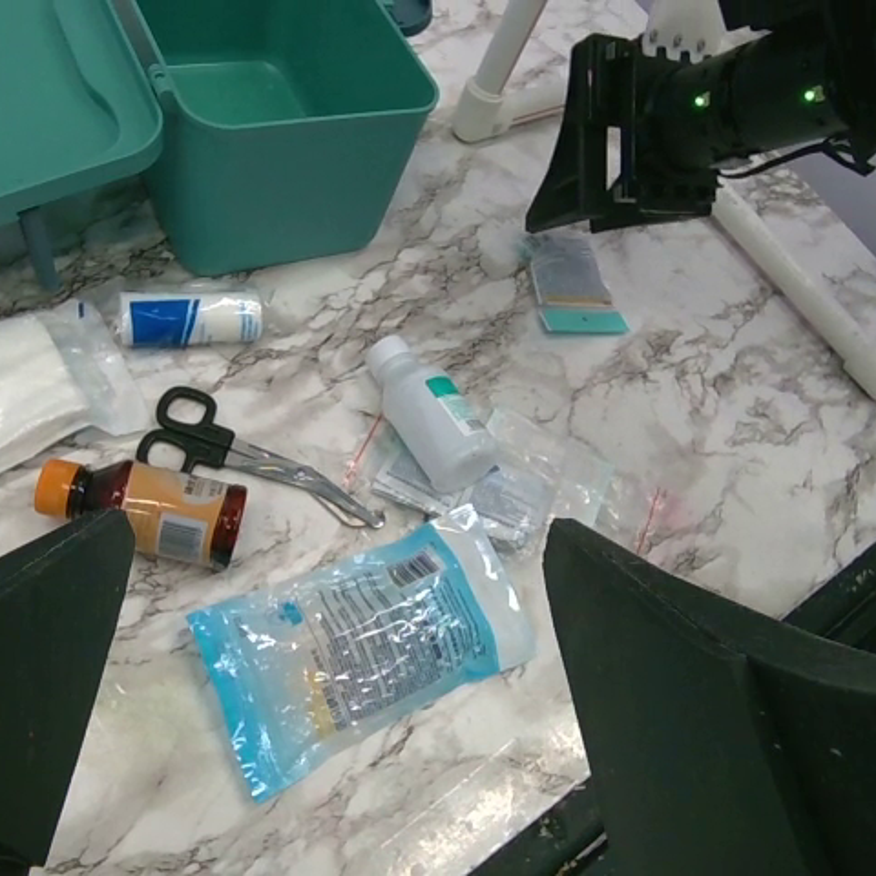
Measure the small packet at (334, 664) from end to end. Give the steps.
Actual size ~ 17.2 cm
Endpoints: (223, 708), (515, 594)
Size in pixels = sqrt((515 - 223)**2 + (708 - 594)**2) = 313 px
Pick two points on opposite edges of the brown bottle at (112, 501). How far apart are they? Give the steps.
Actual size ~ 10.0 cm
Endpoints: (37, 484), (238, 530)
Size in pixels = sqrt((238 - 37)**2 + (530 - 484)**2) = 206 px
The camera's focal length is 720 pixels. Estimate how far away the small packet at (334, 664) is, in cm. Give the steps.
Depth = focal length * actual size / size in pixels = 720 * 17.2 / 313 = 39.6 cm
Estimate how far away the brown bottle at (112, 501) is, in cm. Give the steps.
Depth = focal length * actual size / size in pixels = 720 * 10.0 / 206 = 35.0 cm
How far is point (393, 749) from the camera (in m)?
0.365
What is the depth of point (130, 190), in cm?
48.5
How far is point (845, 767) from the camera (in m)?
0.056
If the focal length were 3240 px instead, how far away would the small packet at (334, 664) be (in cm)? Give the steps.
Depth = focal length * actual size / size in pixels = 3240 * 17.2 / 313 = 178.0 cm
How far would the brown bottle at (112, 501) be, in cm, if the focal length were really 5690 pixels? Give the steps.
Depth = focal length * actual size / size in pixels = 5690 * 10.0 / 206 = 276.2 cm
